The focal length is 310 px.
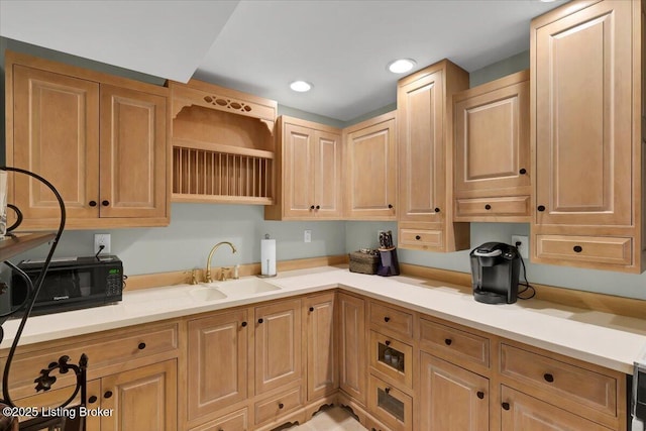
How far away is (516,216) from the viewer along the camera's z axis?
1723mm

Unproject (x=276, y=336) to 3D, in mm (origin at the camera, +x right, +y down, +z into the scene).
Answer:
(-307, 792, 2039)

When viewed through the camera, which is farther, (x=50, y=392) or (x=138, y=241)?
(x=138, y=241)

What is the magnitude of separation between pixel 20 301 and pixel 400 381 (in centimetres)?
208

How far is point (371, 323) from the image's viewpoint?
2.08 meters

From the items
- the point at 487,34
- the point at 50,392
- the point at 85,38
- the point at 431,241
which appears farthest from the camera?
the point at 431,241

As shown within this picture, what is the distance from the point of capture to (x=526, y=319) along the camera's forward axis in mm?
1506

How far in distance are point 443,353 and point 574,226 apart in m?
0.89

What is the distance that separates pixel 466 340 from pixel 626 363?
1.95 feet

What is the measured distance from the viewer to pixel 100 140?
1722 millimetres

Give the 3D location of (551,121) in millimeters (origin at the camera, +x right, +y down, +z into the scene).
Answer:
(1121, -460, 1529)

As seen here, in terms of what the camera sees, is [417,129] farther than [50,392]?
Yes

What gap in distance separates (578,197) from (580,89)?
0.50 meters

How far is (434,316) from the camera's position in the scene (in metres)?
1.70

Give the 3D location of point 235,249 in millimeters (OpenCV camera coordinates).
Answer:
(-695, 273, 2482)

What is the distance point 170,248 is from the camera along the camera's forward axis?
2.21 m

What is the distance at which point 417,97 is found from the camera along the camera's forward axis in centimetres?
215

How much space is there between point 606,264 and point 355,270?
1648 mm

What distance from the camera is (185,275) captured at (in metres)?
2.25

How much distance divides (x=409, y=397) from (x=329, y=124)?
238 cm

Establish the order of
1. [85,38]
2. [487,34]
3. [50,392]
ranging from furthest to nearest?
[487,34]
[50,392]
[85,38]

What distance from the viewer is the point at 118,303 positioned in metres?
1.77
